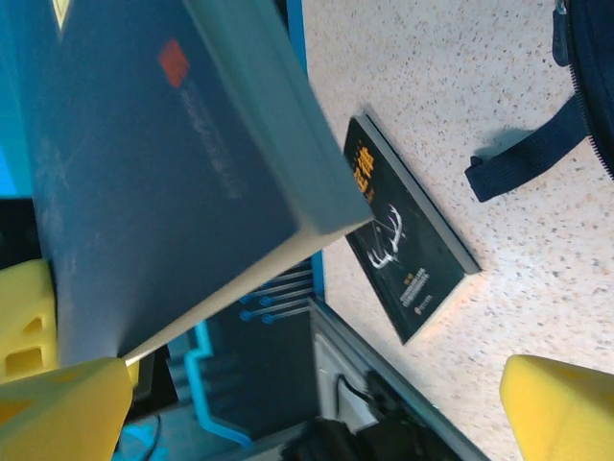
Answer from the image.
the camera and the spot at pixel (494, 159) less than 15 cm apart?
no
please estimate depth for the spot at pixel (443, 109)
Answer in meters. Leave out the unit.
0.300
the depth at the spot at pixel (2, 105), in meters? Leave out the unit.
0.475
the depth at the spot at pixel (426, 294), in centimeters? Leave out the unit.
34.3
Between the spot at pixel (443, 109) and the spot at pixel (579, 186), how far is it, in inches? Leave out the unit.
4.8
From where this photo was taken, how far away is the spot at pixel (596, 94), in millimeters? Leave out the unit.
167
